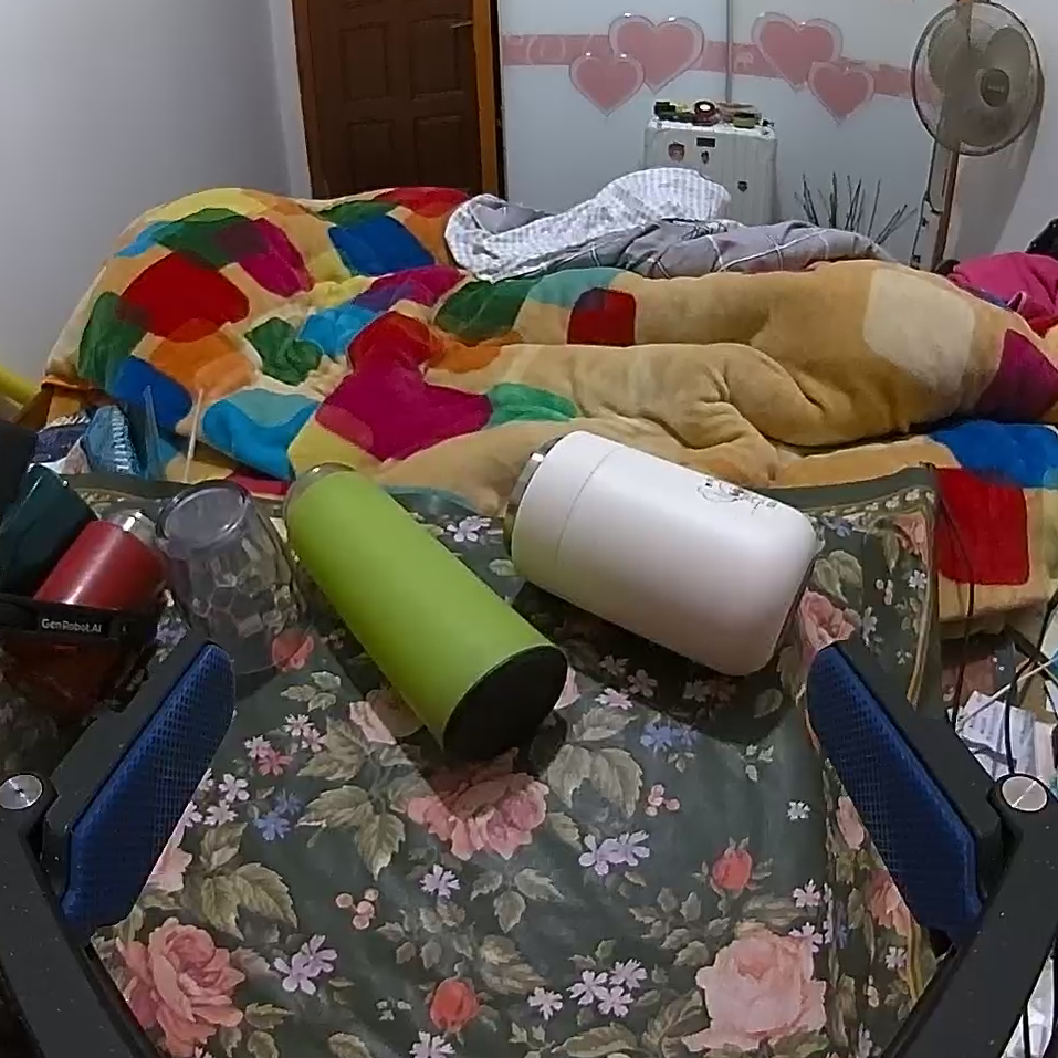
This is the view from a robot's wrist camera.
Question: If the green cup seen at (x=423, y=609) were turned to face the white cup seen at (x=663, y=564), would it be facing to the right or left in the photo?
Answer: right

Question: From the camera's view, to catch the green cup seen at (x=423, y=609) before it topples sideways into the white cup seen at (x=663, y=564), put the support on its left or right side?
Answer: right

